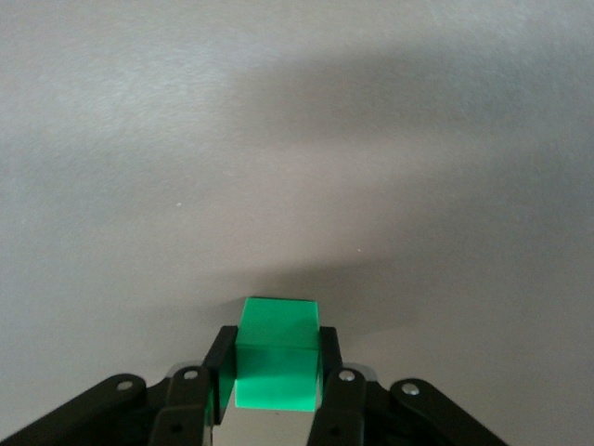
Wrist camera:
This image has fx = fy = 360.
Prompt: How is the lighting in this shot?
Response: Dim and uneven, with soft shadows

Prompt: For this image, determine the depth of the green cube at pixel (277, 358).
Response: 14.9 centimeters

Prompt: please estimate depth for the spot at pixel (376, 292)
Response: 17.6 centimeters

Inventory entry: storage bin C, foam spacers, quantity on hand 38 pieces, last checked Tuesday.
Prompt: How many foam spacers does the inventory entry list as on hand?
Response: The entry lists 38 pieces on hand.

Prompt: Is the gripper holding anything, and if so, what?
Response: A green block

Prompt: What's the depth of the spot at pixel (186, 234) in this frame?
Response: 16.9 centimeters

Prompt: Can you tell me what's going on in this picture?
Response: A black robotic gripper holds a bright green block above a plain, greyish surface with soft shadows.

